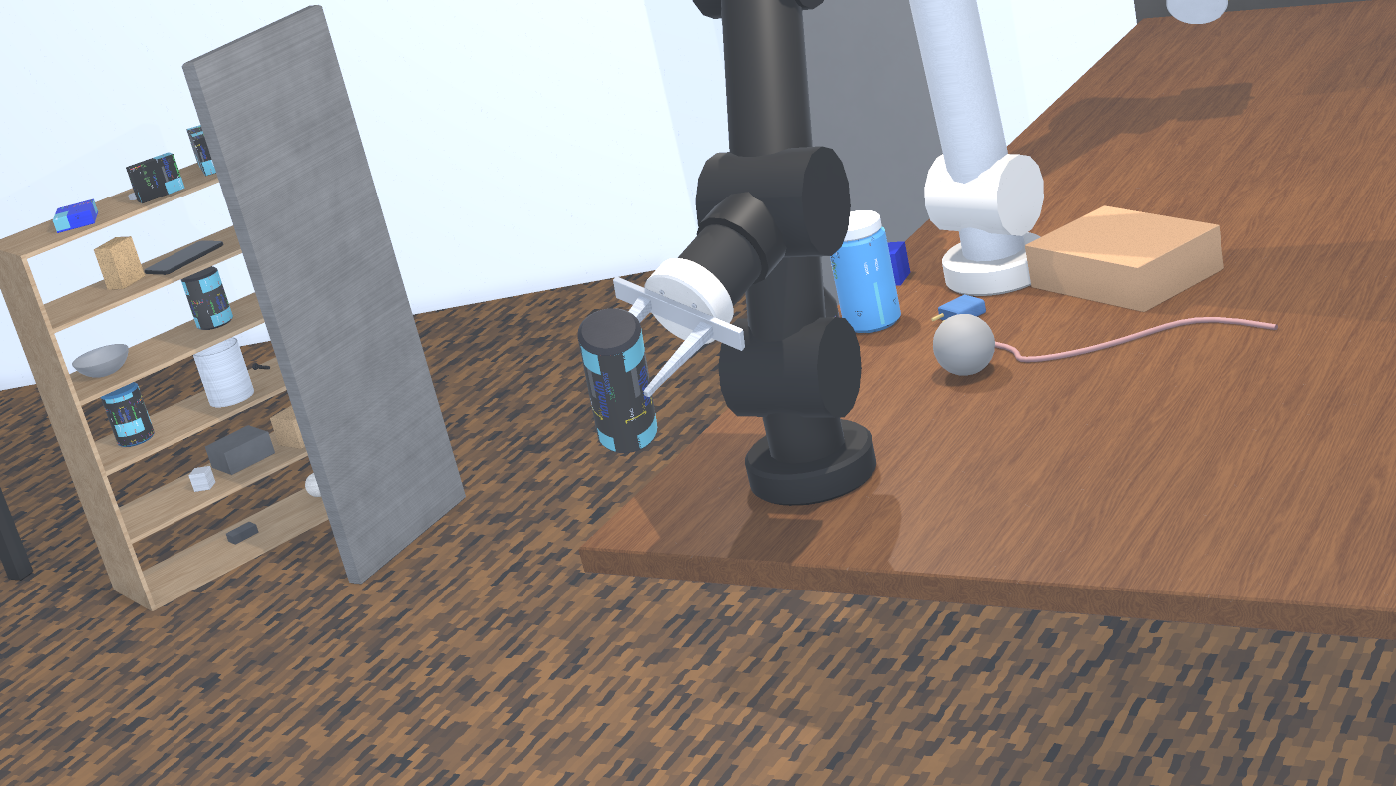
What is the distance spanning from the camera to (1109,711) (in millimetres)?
2891

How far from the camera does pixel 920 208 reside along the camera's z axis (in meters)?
4.026

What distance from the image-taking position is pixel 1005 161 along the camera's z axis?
91.31 inches

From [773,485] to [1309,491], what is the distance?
0.509 metres

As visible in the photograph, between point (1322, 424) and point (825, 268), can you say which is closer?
point (1322, 424)

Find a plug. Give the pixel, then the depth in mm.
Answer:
(961, 307), 2305 mm

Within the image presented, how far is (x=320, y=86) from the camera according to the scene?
3.680m

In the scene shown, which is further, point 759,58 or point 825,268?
point 825,268

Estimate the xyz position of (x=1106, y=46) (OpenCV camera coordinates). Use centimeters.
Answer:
(98.4, -83.5, 480.6)

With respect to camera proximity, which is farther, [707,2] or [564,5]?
[564,5]

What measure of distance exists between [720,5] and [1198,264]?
0.685m

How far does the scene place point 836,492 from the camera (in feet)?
6.438

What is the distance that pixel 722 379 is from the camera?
6.436 ft

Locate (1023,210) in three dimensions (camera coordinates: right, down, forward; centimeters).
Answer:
(38.3, -21.4, 234.9)

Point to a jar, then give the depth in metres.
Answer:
[866,275], 2.307 metres

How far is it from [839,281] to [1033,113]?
8.850ft

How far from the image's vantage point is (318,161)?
368.0 centimetres

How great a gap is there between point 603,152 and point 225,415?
4.678ft

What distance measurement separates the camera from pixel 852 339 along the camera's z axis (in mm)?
1975
